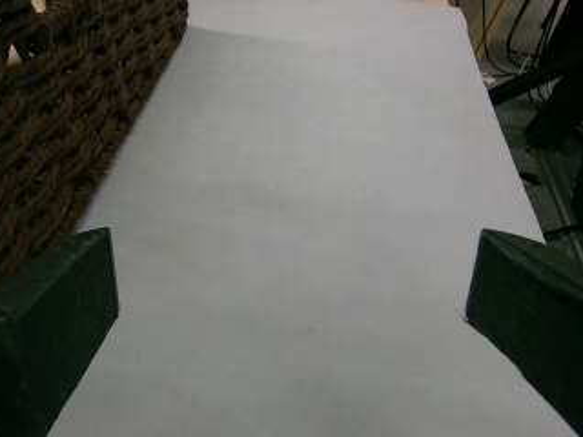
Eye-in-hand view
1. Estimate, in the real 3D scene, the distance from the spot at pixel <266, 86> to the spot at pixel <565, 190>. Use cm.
122.2cm
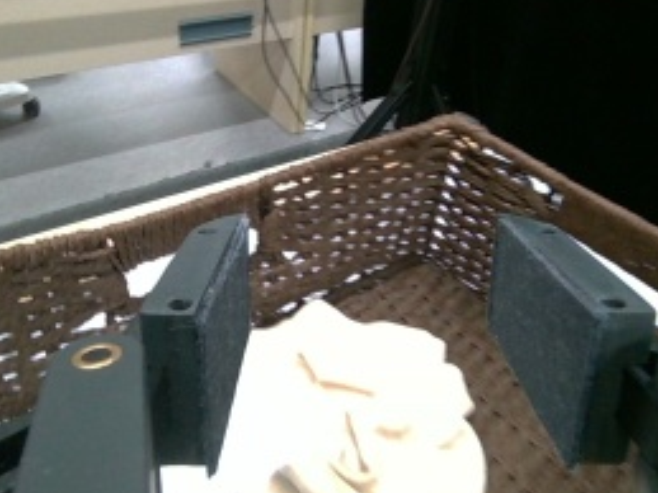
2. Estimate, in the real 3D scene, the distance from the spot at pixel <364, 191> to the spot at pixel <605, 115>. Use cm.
120.0cm
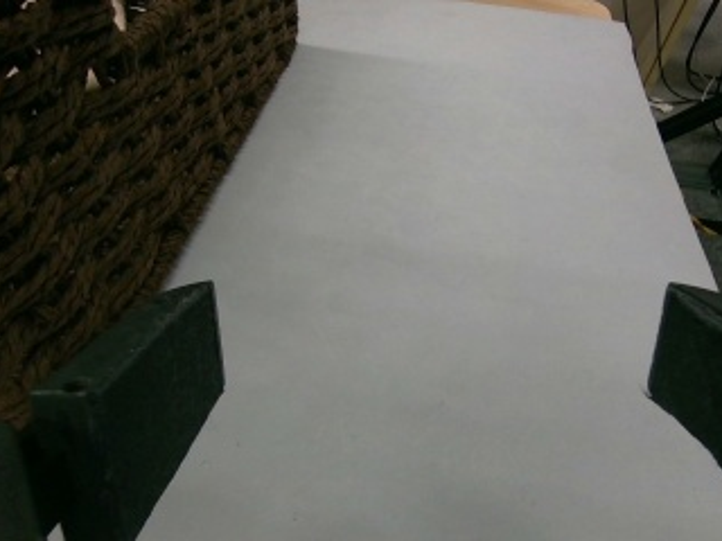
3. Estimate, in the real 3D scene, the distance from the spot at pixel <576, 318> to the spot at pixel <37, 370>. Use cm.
16.2cm
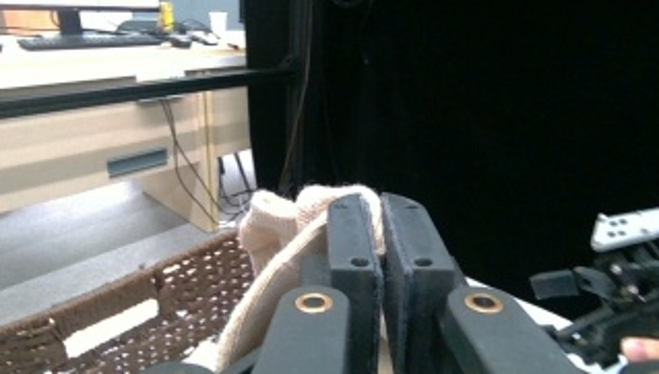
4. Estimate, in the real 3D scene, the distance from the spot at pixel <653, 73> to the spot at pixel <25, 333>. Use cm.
123.1cm
